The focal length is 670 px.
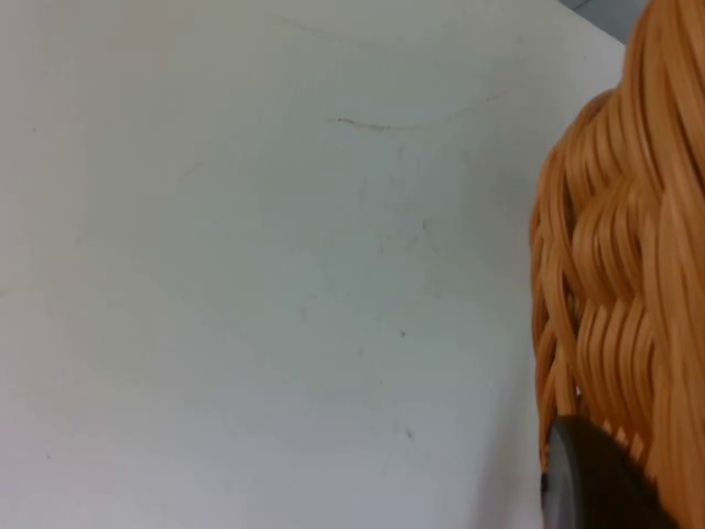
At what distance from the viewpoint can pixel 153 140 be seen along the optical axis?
353 mm

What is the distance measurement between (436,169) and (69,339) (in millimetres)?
240

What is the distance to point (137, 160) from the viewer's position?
13.69 inches

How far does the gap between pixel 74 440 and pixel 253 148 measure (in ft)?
0.579

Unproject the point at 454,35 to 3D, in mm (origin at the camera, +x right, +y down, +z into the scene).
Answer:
(66, -163, 459)

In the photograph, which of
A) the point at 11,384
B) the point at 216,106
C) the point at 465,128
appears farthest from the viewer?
the point at 465,128

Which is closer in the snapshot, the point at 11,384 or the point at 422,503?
the point at 11,384

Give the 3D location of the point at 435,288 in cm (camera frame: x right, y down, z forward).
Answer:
(4.9, 0.7, 42.1)

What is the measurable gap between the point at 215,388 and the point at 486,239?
203 millimetres

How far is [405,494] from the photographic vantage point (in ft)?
1.277

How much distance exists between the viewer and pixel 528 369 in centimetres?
44.4

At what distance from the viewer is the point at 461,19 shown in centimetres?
46.5

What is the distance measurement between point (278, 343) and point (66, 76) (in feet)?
0.563

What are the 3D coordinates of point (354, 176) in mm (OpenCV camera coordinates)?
(-2, -60, 405)

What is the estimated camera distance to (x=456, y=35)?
460mm

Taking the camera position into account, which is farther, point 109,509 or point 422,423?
point 422,423

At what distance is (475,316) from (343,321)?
0.311 ft

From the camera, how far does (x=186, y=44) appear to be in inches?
14.57

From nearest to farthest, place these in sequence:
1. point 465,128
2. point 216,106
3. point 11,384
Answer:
1. point 11,384
2. point 216,106
3. point 465,128

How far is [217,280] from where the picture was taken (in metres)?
0.357

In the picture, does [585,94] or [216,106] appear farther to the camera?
[585,94]

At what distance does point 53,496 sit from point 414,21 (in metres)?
0.347

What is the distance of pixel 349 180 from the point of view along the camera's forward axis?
0.404 meters
